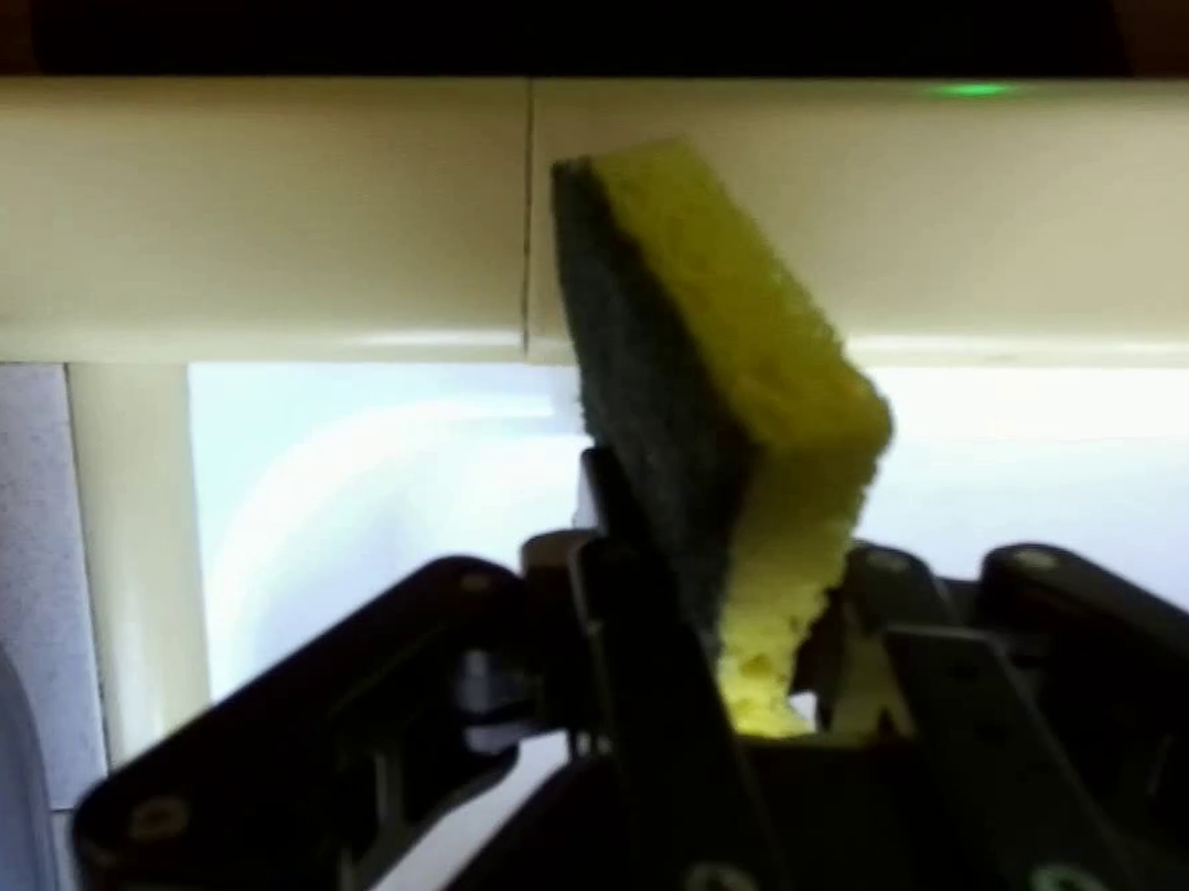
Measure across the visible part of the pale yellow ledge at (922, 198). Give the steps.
Actual span ≈ 5.3 cm
Opposite edges: (922, 362), (923, 84)
Span in pixels = √((923 - 922)² + (362 - 84)²) = 278 px
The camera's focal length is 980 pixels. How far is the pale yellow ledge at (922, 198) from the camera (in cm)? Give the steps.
Distance = focal length · actual span / span in pixels = 980 · 5.3 / 278 = 18.7 cm
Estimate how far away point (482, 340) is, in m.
0.19
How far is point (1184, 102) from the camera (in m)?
0.18
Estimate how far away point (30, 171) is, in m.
0.18
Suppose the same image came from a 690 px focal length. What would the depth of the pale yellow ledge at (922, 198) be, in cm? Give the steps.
Distance = focal length · actual span / span in pixels = 690 · 5.3 / 278 = 13.2 cm
